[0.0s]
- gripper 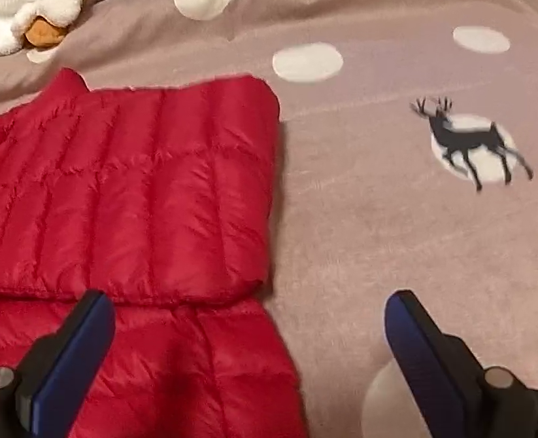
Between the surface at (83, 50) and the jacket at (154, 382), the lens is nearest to the jacket at (154, 382).
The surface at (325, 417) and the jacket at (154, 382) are 7.6 centimetres apart.
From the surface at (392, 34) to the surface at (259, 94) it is 21.0 centimetres.
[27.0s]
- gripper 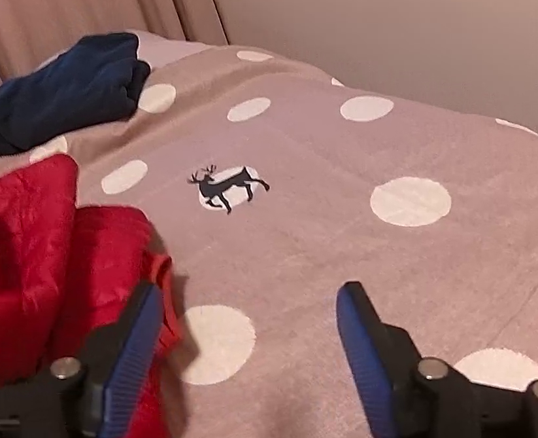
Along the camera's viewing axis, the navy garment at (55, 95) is 56.3 centimetres out.
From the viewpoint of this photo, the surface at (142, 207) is 44.1 centimetres away.
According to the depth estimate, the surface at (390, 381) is 7.6 centimetres from the camera.
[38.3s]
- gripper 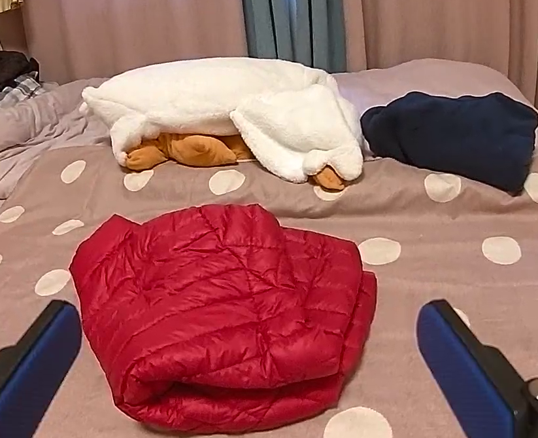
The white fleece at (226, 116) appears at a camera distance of 76.4 centimetres.
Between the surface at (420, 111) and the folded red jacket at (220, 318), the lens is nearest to the folded red jacket at (220, 318).
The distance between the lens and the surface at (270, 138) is 74.8 centimetres.
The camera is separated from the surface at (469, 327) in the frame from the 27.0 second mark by 22.2 centimetres.
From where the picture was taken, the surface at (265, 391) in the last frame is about 35.7 centimetres away.
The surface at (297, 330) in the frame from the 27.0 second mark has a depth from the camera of 26.3 centimetres.
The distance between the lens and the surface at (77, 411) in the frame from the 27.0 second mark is 6.8 centimetres.
